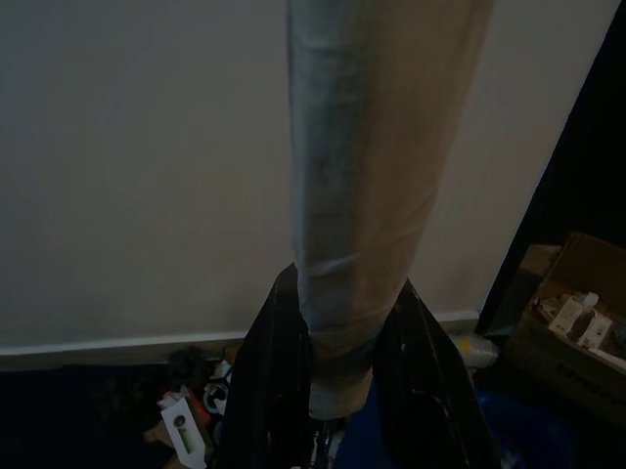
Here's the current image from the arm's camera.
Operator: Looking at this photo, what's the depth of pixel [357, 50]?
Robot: ~5.1 centimeters
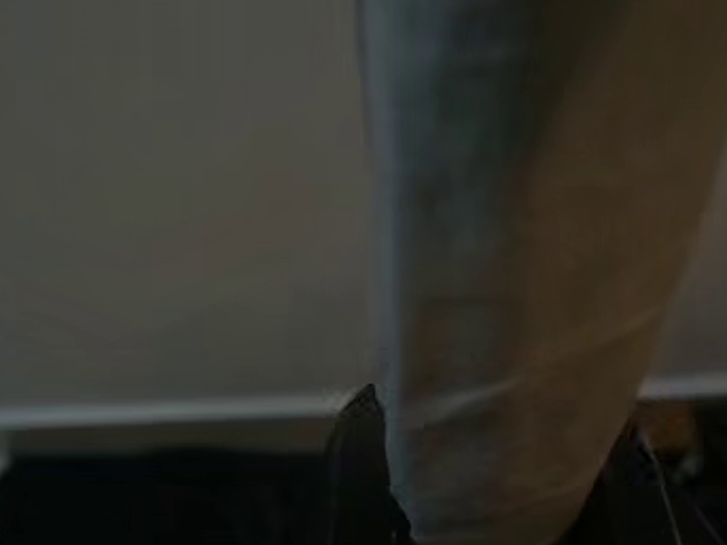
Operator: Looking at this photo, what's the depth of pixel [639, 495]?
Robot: ~7.0 centimeters
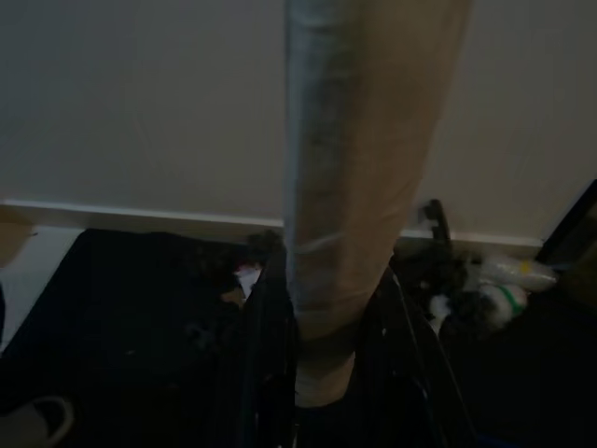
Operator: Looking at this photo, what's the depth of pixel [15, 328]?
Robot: ~54.6 centimeters
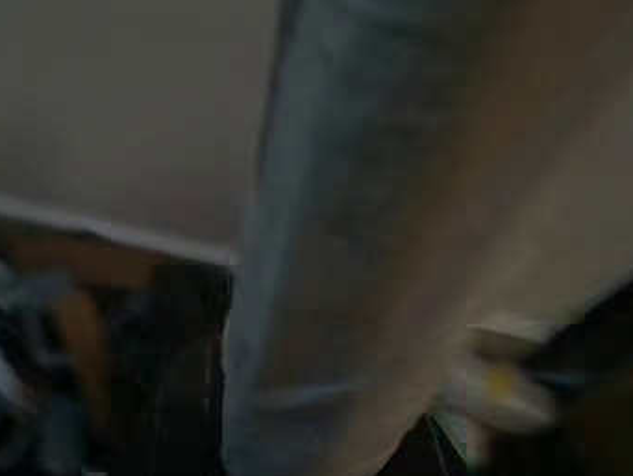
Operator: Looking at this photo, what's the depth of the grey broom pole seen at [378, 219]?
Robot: ~6.3 centimeters
